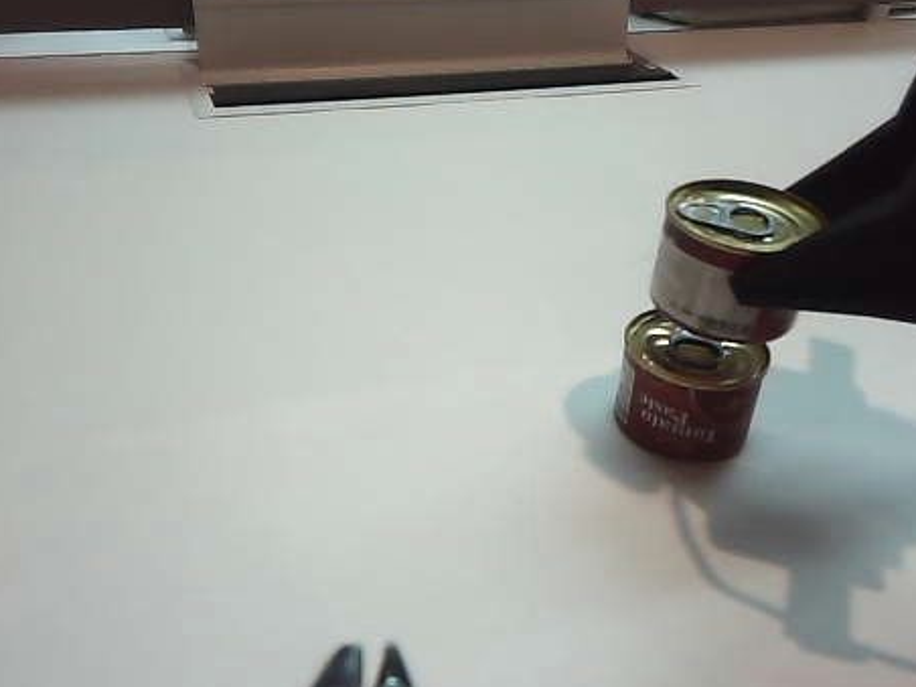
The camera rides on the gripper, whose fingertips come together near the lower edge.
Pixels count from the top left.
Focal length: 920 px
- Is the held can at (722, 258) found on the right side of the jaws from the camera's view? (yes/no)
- yes
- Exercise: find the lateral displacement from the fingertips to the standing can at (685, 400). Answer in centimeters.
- right: 8.9cm
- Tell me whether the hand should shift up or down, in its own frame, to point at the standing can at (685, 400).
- down
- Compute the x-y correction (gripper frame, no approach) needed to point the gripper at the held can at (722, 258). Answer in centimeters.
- right: 9.5cm; down: 5.3cm
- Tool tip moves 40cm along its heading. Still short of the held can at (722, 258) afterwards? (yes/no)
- no
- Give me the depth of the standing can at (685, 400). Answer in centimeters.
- 33.3cm
